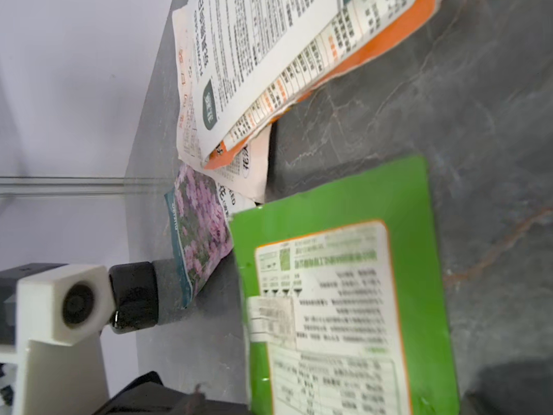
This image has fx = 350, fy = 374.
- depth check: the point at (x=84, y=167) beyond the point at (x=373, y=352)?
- Yes
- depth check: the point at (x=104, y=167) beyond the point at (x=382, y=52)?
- Yes
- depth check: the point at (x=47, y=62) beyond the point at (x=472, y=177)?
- Yes
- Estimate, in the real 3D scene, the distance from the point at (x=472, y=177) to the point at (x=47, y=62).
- 543mm
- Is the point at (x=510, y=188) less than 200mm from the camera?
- Yes
